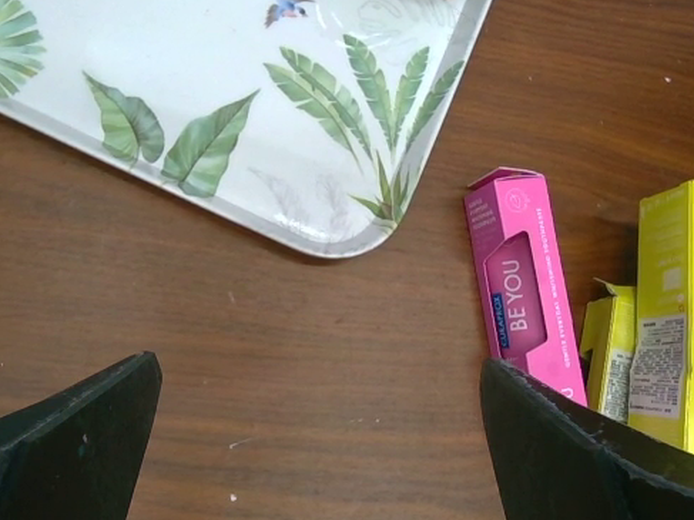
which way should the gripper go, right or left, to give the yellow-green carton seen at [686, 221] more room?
left

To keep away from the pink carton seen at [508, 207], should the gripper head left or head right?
left

